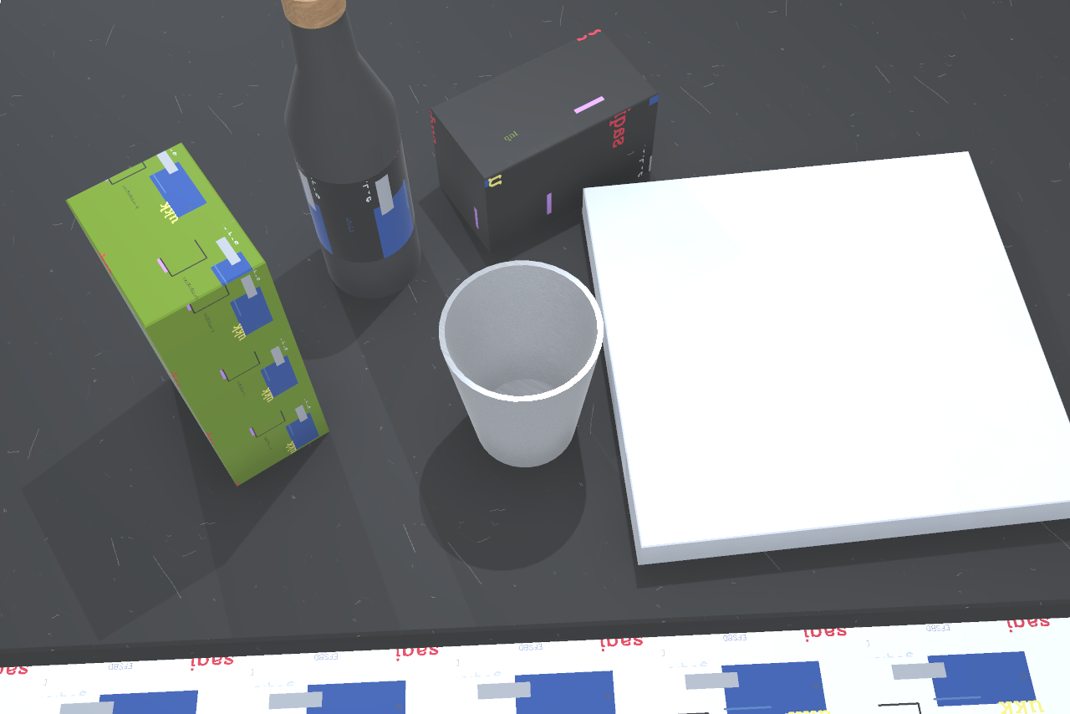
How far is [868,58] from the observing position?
830mm

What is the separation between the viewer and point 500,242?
29.39 inches

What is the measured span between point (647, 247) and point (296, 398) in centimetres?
23.2

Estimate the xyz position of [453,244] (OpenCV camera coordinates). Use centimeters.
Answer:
(-5.2, -7.2, 75.5)

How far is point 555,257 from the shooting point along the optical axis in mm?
749

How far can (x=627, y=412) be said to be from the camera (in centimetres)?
66.2

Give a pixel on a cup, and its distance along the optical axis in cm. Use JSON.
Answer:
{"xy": [522, 354], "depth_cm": 68.2}

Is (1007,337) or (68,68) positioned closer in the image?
(1007,337)

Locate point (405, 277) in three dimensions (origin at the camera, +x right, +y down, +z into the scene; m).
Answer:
(-0.081, -0.049, 0.733)

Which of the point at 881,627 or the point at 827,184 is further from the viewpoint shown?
the point at 881,627

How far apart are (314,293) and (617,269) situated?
19.1 centimetres

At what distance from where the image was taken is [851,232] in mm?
721

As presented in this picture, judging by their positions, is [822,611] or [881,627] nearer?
[822,611]

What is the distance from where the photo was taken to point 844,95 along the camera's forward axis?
2.667ft

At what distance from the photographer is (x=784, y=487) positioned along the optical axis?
638mm

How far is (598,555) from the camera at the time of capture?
650 mm

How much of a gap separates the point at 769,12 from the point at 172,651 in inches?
23.30

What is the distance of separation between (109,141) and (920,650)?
1.126 meters
